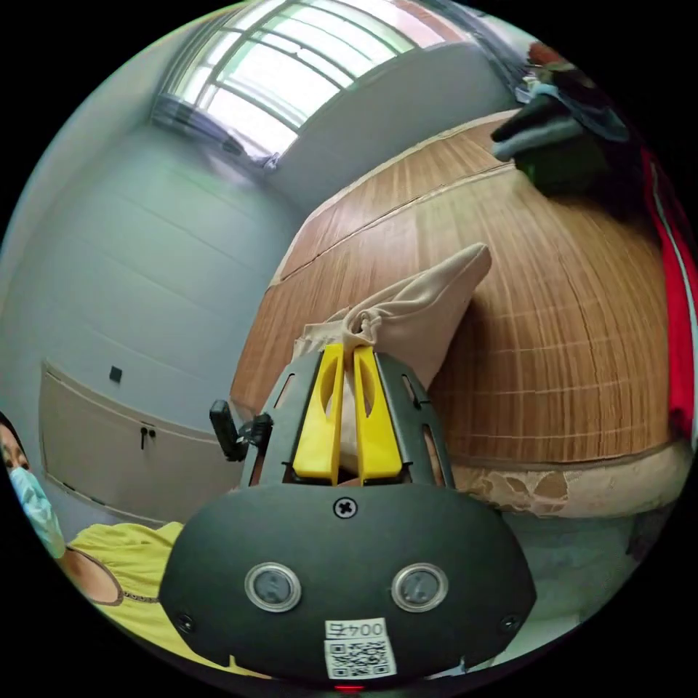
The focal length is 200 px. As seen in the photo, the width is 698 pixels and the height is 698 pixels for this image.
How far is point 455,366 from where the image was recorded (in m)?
0.33

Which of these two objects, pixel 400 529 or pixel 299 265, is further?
pixel 299 265

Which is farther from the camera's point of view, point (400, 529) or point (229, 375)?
point (229, 375)

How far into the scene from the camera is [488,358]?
292mm

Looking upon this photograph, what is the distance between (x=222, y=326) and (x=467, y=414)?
182.9 cm

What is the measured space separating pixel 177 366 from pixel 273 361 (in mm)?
1133

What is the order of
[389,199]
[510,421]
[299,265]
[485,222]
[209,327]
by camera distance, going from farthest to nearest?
[209,327], [299,265], [389,199], [485,222], [510,421]

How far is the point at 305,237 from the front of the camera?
1255mm

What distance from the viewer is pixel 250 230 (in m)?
1.73

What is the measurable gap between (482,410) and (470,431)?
38mm

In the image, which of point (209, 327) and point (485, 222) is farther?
point (209, 327)

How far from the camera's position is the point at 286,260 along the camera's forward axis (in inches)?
49.61

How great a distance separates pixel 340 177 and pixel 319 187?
0.29 metres

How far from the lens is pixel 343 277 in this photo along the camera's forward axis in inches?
27.30

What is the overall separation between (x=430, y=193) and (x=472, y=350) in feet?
2.05

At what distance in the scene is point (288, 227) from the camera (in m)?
2.03

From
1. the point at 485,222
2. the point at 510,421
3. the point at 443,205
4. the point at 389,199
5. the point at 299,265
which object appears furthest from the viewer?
the point at 299,265

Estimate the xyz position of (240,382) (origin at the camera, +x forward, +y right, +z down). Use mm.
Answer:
(968, -559, 153)

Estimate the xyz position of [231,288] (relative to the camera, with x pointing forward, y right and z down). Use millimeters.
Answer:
(1613, -1051, -592)

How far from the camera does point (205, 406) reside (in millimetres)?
1396

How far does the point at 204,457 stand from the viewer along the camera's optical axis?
4.232 ft

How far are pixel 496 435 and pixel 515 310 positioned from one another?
0.22 metres

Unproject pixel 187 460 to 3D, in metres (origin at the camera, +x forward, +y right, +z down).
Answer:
(1.187, -1.289, 0.861)
